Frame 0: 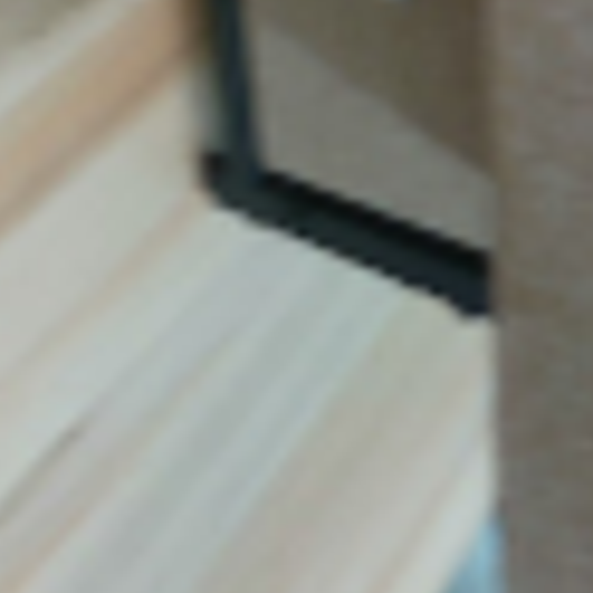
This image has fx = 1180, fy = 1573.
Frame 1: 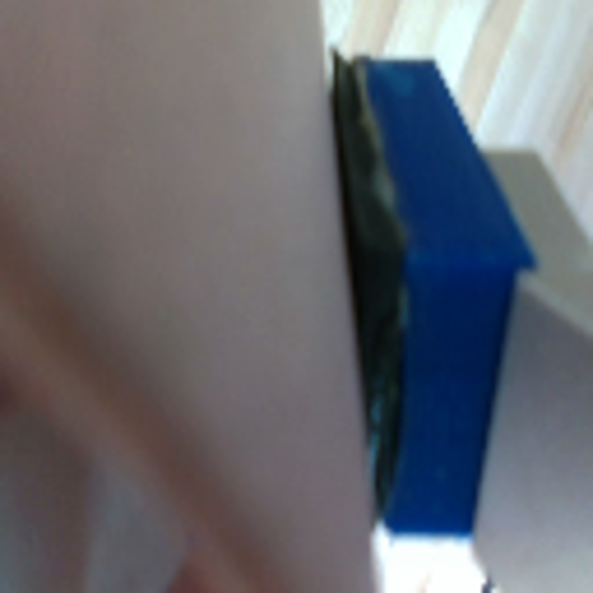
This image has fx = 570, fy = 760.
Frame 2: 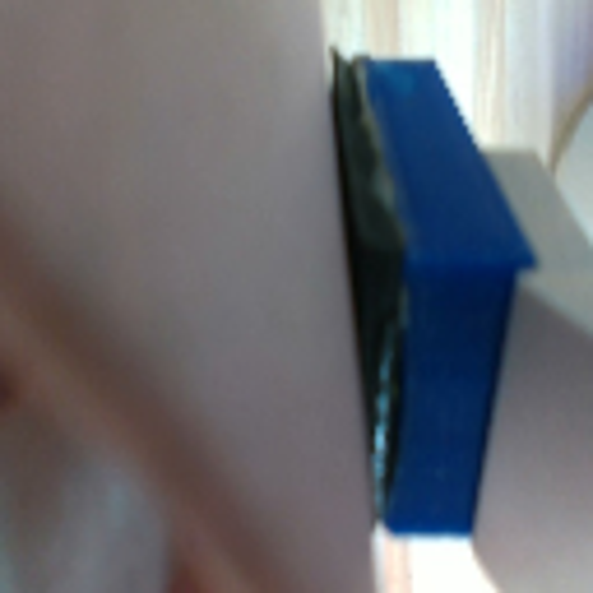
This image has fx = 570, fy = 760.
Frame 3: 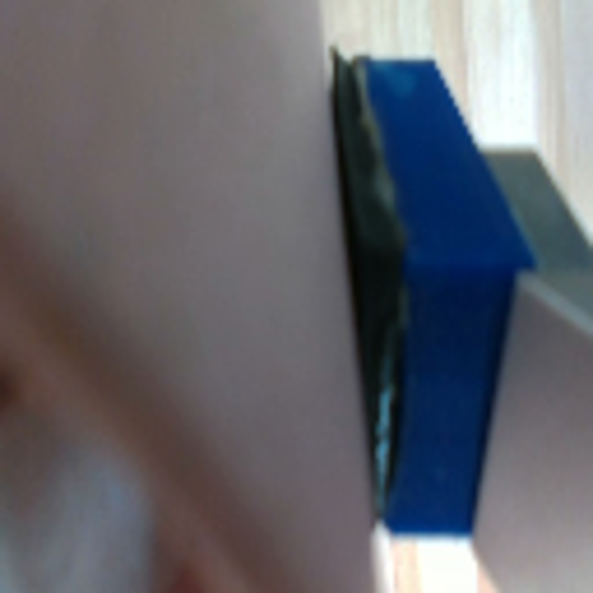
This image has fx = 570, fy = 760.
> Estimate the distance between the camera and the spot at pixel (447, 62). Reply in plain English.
Around 23.3 in.
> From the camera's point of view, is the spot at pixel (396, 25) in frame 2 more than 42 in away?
No
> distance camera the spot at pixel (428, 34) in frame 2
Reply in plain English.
It's roughly 20.4 in from the lens.
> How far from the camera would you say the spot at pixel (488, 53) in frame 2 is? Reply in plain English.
Its depth is about 20.7 in.
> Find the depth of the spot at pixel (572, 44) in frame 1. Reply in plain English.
I'd say 19.2 in.
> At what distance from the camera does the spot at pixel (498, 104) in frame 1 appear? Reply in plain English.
Roughly 19.2 in.
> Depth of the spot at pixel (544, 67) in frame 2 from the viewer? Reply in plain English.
The spot at pixel (544, 67) in frame 2 sits about 20.8 in away.
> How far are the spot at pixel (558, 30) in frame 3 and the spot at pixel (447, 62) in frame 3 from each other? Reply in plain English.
Estimated: 4.5 in.
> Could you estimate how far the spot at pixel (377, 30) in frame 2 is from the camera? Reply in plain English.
Around 20.2 in.
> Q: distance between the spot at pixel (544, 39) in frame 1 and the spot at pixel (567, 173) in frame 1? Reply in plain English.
~3.7 in
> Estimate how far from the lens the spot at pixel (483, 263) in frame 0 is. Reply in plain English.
Roughly 18.1 in.
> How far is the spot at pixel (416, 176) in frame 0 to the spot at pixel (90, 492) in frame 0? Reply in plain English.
The distance is about 7.0 in.
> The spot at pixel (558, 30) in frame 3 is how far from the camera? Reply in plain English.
Close to 23.1 in.
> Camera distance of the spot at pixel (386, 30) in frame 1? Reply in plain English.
Roughly 17.7 in from the viewpoint.
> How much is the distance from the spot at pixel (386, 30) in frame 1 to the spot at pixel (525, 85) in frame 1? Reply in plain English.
About 5.2 in.
